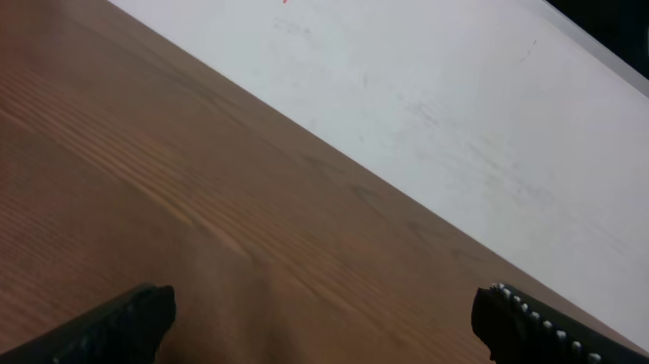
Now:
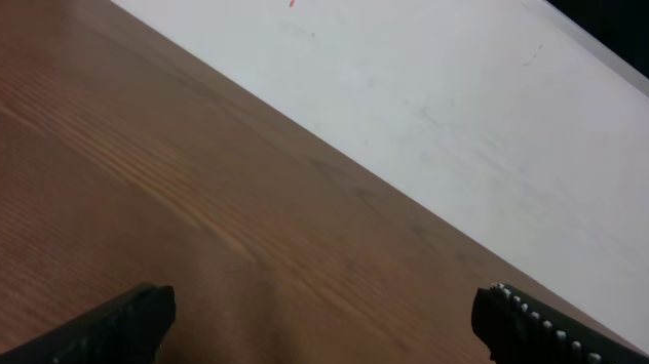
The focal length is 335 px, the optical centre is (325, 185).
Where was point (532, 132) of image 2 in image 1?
[527, 129]
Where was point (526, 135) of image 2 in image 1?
[521, 132]
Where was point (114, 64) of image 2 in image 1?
[106, 61]
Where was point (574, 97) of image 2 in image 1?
[568, 94]
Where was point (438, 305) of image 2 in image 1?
[435, 301]
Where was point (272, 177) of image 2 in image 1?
[267, 175]
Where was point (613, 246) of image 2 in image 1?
[608, 242]
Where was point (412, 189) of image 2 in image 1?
[408, 186]
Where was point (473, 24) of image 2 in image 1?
[468, 20]
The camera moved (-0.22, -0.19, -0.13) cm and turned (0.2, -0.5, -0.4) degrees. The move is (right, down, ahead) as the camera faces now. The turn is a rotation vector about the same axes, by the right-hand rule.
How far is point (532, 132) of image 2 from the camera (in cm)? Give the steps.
Same point in image 1: (527, 129)
Lens distortion: small
With the camera's turn undone = (527, 129) rotated by (-0.2, 0.5, 0.4) degrees = (531, 131)
Parallax in x = 531 − 532 = -1 px, too small to triangulate
Depth by eye ≈ 56.3 cm
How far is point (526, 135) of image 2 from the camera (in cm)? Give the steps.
Same point in image 1: (521, 132)
Lens distortion: small
With the camera's turn undone = (521, 132) rotated by (-0.2, 0.5, 0.4) degrees = (525, 134)
Parallax in x = 525 − 526 = -1 px, too small to triangulate
Depth by eye ≈ 56.7 cm
